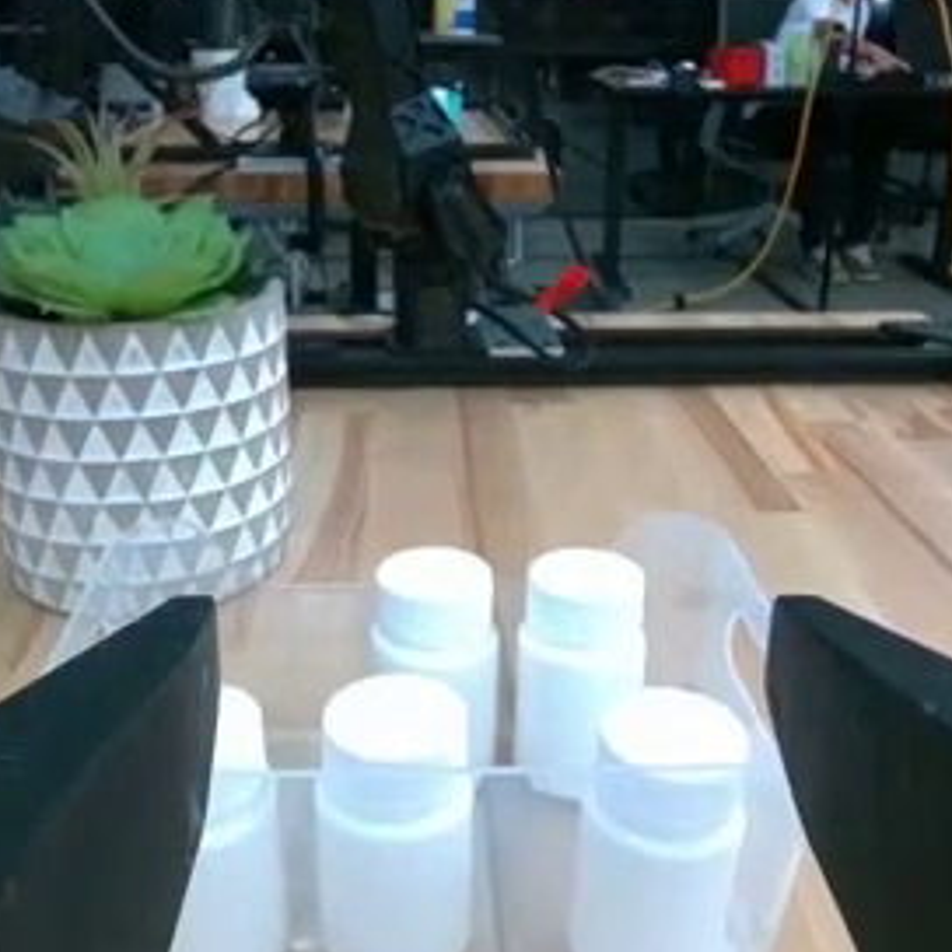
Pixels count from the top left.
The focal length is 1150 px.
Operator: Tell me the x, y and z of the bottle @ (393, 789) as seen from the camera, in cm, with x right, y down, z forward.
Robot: (-0.5, 7.0, 25.1)
